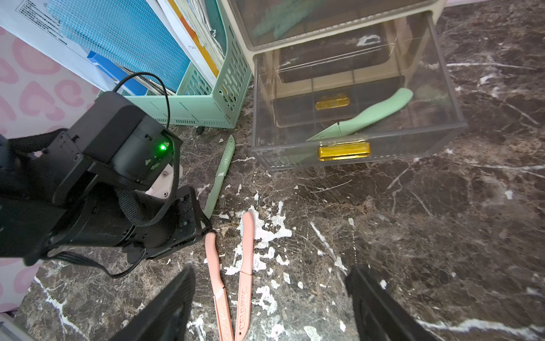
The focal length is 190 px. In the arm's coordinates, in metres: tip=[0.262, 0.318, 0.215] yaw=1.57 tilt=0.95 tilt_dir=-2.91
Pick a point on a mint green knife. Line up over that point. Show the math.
Mint green knife: pixel (230, 149)
Going straight down, the gripper lands at: (314, 274)
Error right in the picture ≈ -0.146 m
Error up in the picture ≈ 0.204 m
Picture right, in the arm's axes = (cos(yaw), sin(yaw)) = (cos(1.57), sin(1.57)) = (0.001, 1.000)
Picture up, in the arm's axes = (-sin(yaw), cos(yaw)) = (-1.000, 0.001)
Move = error right × picture right + error up × picture up = -0.146 × (0.001, 1.000) + 0.204 × (-1.000, 0.001) = (-0.204, -0.146) m
Target = tip + move = (0.262, 0.318) + (-0.204, -0.146) = (0.058, 0.172) m
Distance to move = √((-0.204)² + (-0.146)²) = 0.251 m
Lined up to begin with (within 0.02 m)? 0.251 ≥ 0.02, so no
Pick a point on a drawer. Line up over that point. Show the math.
Drawer: pixel (370, 74)
Going straight down, the gripper lands at: (314, 274)
Error right in the picture ≈ 0.102 m
Error up in the picture ≈ 0.225 m
Picture right, in the arm's axes = (cos(yaw), sin(yaw)) = (cos(1.57), sin(1.57)) = (0.001, 1.000)
Picture up, in the arm's axes = (-sin(yaw), cos(yaw)) = (-1.000, 0.001)
Move = error right × picture right + error up × picture up = 0.102 × (0.001, 1.000) + 0.225 × (-1.000, 0.001) = (-0.225, 0.102) m
Target = tip + move = (0.262, 0.318) + (-0.225, 0.102) = (0.037, 0.420) m
Distance to move = √((-0.225)² + 0.102²) = 0.247 m
Lined up to begin with (within 0.02 m)? 0.247 ≥ 0.02, so no
